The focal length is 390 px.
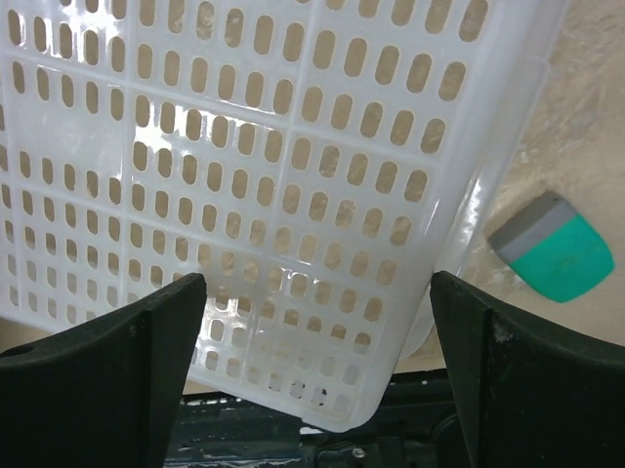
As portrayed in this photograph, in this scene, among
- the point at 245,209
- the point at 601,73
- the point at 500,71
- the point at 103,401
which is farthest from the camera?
the point at 601,73

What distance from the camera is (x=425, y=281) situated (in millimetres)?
145

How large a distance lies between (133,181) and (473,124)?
0.127 m

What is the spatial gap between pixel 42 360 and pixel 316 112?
0.102m

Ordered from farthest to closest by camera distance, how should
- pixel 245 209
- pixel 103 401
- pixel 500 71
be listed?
pixel 245 209 → pixel 500 71 → pixel 103 401

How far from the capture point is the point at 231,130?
0.136 metres

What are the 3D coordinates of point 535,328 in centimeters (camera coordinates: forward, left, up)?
(8.9, -5.1, -2.1)

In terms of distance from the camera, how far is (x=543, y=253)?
0.200 meters

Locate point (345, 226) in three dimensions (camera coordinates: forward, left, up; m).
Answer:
(0.141, -0.010, 0.005)

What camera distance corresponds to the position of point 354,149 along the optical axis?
131 mm

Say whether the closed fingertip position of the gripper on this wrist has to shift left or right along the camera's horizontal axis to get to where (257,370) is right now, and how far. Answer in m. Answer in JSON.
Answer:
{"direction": "left", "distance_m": 0.026}

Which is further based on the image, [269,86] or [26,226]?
[26,226]

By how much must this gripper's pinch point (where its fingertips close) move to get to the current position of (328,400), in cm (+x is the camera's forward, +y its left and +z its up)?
(2.0, -0.5, -5.6)

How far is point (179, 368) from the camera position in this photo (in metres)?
0.124

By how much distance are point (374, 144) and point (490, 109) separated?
0.039 metres

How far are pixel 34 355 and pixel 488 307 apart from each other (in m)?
0.104

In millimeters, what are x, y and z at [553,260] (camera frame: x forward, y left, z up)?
(200, -123, -11)

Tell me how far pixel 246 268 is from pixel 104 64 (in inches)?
3.58

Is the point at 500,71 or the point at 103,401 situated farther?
the point at 500,71

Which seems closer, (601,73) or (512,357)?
(512,357)

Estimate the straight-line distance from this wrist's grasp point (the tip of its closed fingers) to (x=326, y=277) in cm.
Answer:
0.4

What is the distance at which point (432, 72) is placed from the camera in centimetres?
12.0

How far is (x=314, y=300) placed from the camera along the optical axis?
0.154 m

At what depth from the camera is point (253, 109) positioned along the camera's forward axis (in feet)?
0.436

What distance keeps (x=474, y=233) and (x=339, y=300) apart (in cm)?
10.8

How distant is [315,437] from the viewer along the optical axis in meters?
0.300

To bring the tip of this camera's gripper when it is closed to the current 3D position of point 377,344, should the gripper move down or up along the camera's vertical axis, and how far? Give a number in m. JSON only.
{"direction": "down", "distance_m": 0.027}
